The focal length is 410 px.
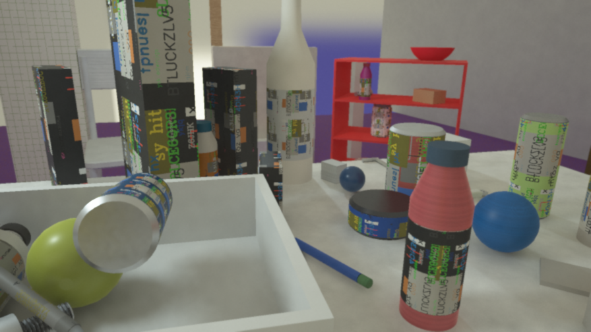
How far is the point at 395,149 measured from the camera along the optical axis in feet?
1.797

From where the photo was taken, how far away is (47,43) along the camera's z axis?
169.2cm

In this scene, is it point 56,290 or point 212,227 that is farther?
point 212,227

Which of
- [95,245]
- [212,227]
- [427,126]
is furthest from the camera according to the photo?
[427,126]

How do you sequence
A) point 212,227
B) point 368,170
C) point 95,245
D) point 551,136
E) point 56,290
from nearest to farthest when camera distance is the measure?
1. point 95,245
2. point 56,290
3. point 212,227
4. point 551,136
5. point 368,170

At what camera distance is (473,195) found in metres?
0.606

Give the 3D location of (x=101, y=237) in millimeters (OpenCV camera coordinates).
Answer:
(-124, 46, 262)

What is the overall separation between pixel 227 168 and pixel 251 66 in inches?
87.32

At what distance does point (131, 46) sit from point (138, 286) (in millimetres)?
266

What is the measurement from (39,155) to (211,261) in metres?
1.741

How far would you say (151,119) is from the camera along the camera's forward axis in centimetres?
46.2

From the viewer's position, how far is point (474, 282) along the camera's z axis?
1.294 ft

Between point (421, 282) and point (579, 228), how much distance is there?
0.942 ft

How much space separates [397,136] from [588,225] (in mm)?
238

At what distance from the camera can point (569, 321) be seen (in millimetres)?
340

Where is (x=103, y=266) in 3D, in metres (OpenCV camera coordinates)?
(-0.123, 0.065, 0.264)

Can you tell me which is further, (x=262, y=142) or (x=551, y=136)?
(x=262, y=142)

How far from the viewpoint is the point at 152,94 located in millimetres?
456

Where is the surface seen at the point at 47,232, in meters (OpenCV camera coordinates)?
(-0.194, 0.052, 0.321)

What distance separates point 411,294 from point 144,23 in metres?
0.374

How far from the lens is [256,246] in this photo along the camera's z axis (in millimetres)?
452

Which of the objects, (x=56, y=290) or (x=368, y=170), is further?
(x=368, y=170)

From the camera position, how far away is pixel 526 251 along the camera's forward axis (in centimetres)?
45.4
